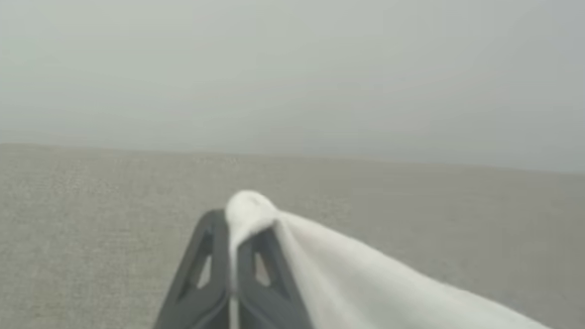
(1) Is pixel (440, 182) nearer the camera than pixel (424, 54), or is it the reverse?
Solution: pixel (440, 182)
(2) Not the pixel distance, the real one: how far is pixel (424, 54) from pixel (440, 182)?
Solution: 21.8 cm
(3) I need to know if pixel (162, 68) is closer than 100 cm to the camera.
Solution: yes
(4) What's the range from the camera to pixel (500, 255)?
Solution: 33.9 cm
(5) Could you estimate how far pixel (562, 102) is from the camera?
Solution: 64.8 cm
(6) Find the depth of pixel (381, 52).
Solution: 57.8 cm
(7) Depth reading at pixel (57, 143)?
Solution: 58.0 cm
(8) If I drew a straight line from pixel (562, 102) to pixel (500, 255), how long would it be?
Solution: 39.6 cm
